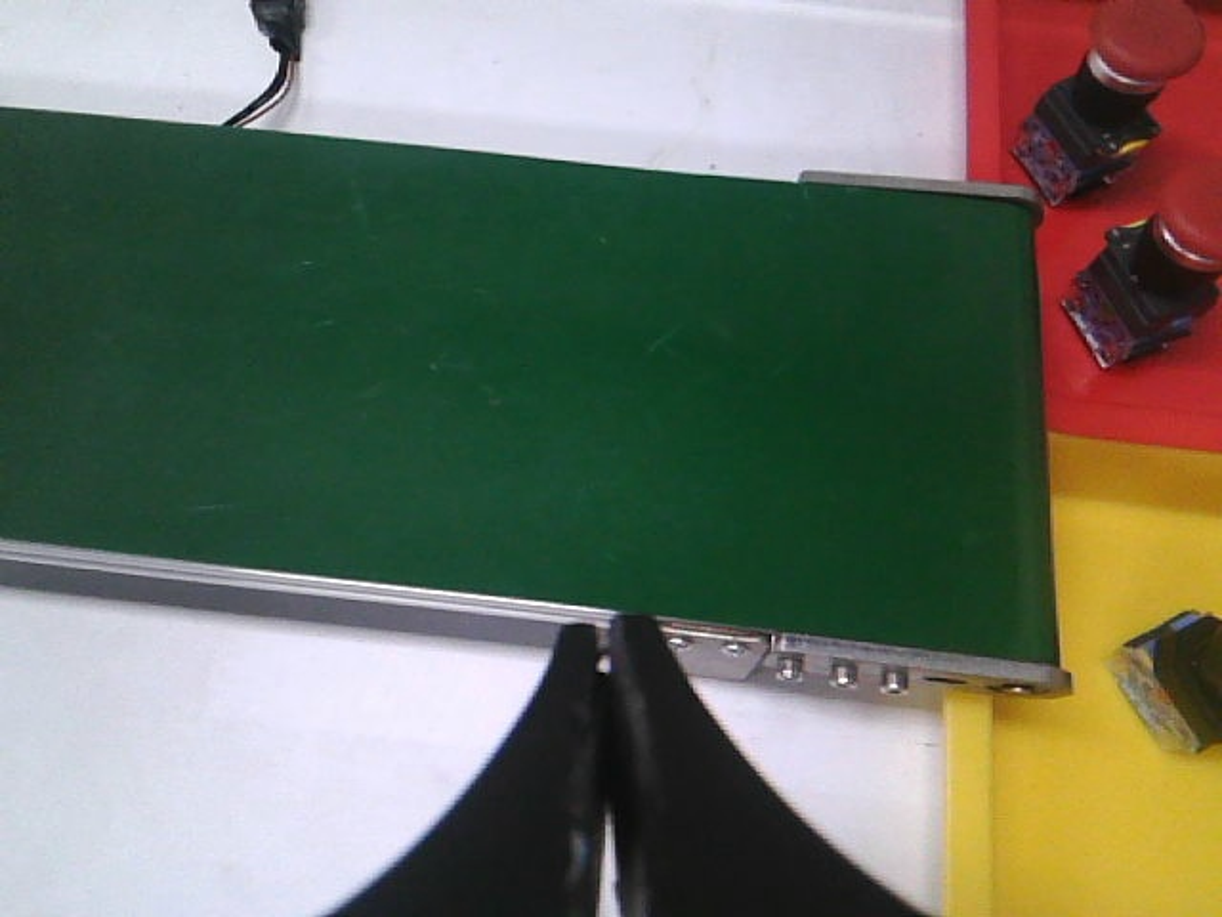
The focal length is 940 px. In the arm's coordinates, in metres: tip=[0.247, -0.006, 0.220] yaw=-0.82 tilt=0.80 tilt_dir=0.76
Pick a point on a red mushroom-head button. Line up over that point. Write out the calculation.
Red mushroom-head button: pixel (1152, 39)
Going straight down, the gripper lands at: (637, 794)
Gap right in the image ≈ 0.180 m
Gap up in the image ≈ 0.234 m
Image right, in the arm's axes = (cos(yaw), sin(yaw)) = (cos(-0.82), sin(-0.82)) = (0.682, -0.731)
Image up, in the arm's axes = (-sin(yaw), cos(yaw)) = (0.731, 0.682)
Move = gap right × image right + gap up × image up = 0.180 × (0.682, -0.731) + 0.234 × (0.731, 0.682) = (0.294, 0.028) m
New position = tip + move = (0.247, -0.006) + (0.294, 0.028) = (0.541, 0.022) m
Distance to move = √(0.294² + 0.028²) = 0.295 m
Lined up before moving (within 0.02 m)? 0.295 ≥ 0.02, so no
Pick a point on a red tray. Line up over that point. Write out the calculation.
Red tray: pixel (1159, 400)
Going straight down, the gripper lands at: (637, 794)
Gap right in the image ≈ 0.195 m
Gap up in the image ≈ 0.138 m
Image right, in the arm's axes = (cos(yaw), sin(yaw)) = (cos(-0.82), sin(-0.82)) = (0.682, -0.731)
Image up, in the arm's axes = (-sin(yaw), cos(yaw)) = (0.731, 0.682)
Move = gap right × image right + gap up × image up = 0.195 × (0.682, -0.731) + 0.138 × (0.731, 0.682) = (0.234, -0.048) m
New position = tip + move = (0.247, -0.006) + (0.234, -0.048) = (0.481, -0.054) m
Distance to move = √(0.234² + (-0.048)²) = 0.239 m
Lined up before moving (within 0.02 m)? 0.239 ≥ 0.02, so no
